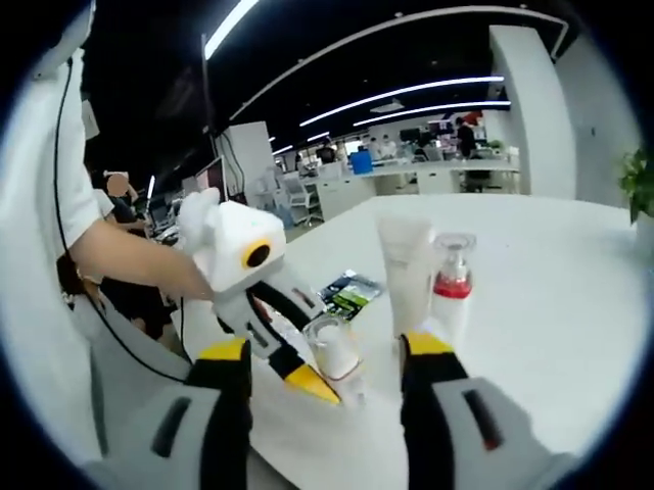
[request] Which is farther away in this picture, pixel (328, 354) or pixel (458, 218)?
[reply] pixel (458, 218)
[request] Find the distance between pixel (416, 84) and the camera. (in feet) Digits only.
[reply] 10.4
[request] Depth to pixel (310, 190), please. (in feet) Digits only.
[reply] 11.6
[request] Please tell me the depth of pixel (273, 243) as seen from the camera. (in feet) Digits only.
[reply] 0.5
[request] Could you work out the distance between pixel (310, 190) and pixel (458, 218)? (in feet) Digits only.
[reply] 10.2
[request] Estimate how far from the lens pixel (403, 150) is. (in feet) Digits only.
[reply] 14.3
